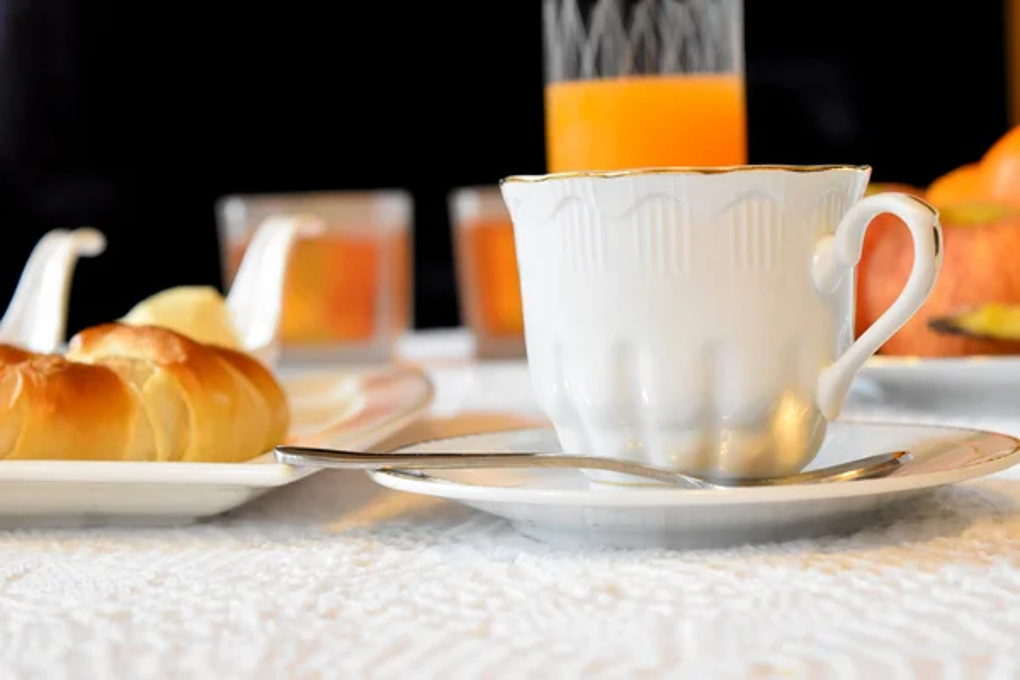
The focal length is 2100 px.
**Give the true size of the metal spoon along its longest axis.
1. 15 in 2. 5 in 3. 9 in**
2

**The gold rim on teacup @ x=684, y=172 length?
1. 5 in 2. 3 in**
2

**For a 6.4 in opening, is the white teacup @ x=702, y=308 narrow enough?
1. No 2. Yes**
2

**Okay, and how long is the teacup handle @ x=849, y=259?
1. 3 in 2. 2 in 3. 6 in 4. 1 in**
2

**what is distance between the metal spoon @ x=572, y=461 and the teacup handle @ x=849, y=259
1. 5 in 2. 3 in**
2

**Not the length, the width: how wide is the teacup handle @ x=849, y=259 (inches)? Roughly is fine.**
1 in

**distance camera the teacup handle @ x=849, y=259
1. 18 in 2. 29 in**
1

